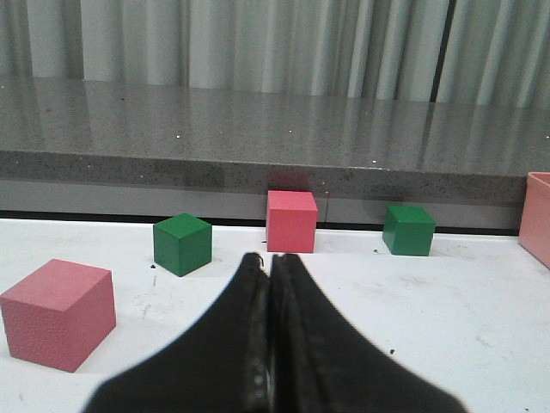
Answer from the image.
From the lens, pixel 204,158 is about 56.2 centimeters away.
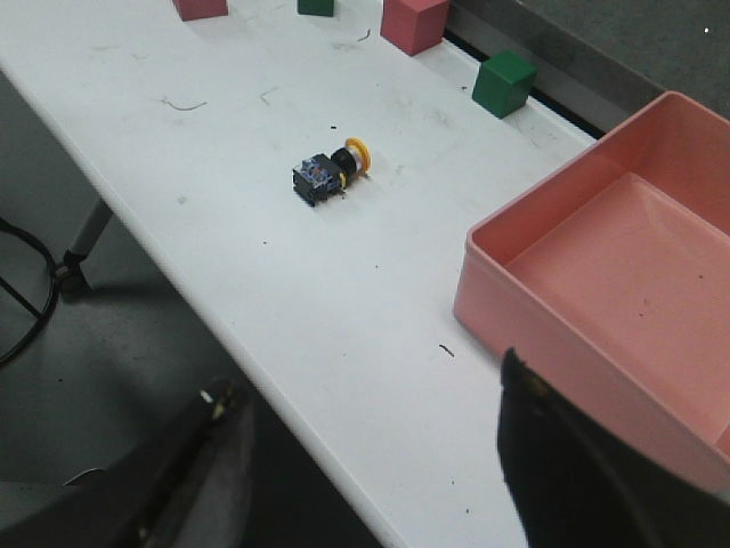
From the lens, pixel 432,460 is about 42.0 centimeters away.
